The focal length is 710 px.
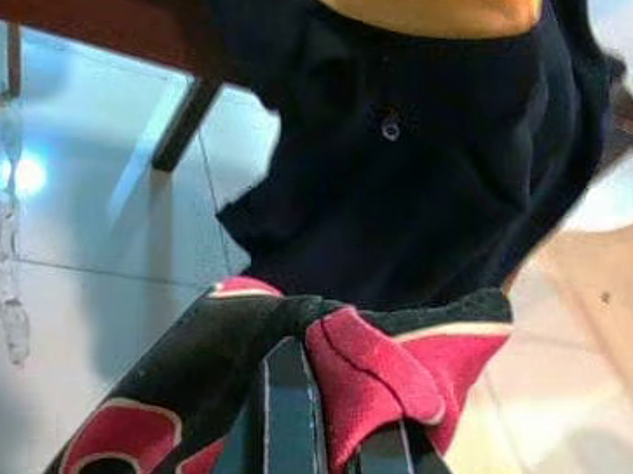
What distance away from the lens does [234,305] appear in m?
0.14

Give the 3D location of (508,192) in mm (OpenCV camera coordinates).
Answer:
(116, -27, 445)

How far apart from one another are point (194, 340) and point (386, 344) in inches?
2.27

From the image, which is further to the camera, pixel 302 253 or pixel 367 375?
pixel 302 253

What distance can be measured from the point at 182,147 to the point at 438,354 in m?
1.26

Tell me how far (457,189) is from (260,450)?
0.38 m

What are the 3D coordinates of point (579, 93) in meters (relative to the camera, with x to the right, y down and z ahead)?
(0.179, -0.098, 0.507)

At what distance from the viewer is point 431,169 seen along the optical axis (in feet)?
1.44

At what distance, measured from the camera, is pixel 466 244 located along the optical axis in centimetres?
47.5

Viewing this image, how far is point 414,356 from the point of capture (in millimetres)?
93

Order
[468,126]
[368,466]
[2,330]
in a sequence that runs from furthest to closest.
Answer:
[2,330], [468,126], [368,466]

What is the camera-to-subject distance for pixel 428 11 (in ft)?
1.22

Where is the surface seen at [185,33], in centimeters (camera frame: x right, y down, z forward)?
(-7.2, -11.1, 38.7)

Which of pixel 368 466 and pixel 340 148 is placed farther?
pixel 340 148

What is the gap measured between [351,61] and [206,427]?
0.30m

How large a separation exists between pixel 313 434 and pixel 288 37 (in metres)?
0.33

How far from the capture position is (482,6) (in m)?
0.37

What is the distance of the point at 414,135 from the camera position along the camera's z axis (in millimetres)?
426

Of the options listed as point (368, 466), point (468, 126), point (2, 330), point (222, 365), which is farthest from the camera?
point (2, 330)

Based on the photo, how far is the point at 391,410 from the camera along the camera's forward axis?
3.28 inches

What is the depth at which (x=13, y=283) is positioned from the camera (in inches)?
40.14

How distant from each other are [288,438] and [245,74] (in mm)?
364

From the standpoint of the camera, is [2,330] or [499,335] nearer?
[499,335]
